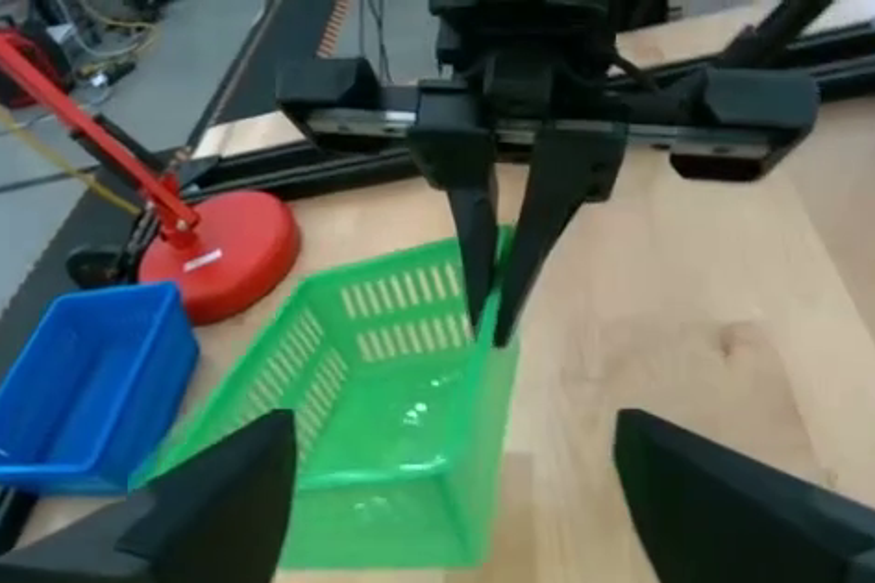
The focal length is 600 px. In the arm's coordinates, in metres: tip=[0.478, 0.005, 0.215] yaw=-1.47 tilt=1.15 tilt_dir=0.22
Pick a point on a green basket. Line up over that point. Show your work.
Green basket: at (356, 417)
Spot straight below the gripper: below the picture
Gap right in the picture ≈ -0.067 m
Gap up in the picture ≈ 0.114 m
Picture right, in the arm's axes = (cos(yaw), sin(yaw)) = (cos(-1.47), sin(-1.47)) = (0.101, -0.995)
Picture up, in the arm's axes = (-sin(yaw), cos(yaw)) = (0.995, 0.101)
Move = gap right · picture right + gap up · picture up = -0.067 · (0.101, -0.995) + 0.114 · (0.995, 0.101) = (0.107, 0.078) m
New position = tip + move = (0.478, 0.005) + (0.107, 0.078) = (0.585, 0.083) m
Distance to move = √(0.107² + 0.078²) = 0.132 m
Lined up before moving (within 0.02 m)? 0.132 ≥ 0.02, so no
